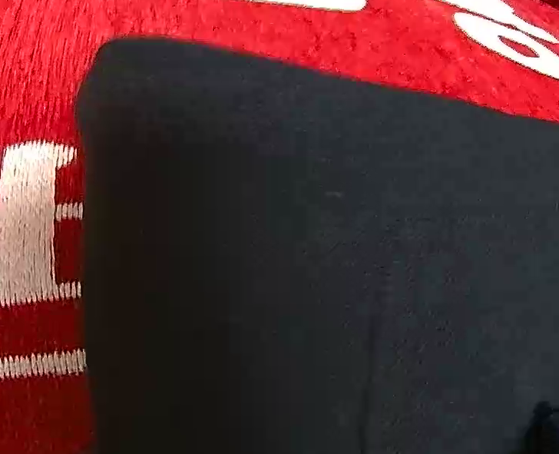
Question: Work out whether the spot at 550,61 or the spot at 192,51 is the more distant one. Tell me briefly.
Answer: The spot at 550,61.

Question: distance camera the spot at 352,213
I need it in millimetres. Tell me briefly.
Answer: 93 millimetres.

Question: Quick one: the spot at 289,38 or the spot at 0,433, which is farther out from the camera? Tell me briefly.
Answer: The spot at 289,38 is farther.

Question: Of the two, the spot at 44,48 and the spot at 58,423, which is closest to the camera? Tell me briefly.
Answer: I'd say the spot at 58,423.

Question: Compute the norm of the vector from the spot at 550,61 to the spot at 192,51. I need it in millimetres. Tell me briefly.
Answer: About 347 millimetres apart.

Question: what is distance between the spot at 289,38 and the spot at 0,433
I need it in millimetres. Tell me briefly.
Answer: Estimated: 200 millimetres.

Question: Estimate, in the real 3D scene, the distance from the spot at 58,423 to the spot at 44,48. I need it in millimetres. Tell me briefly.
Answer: Just about 148 millimetres.

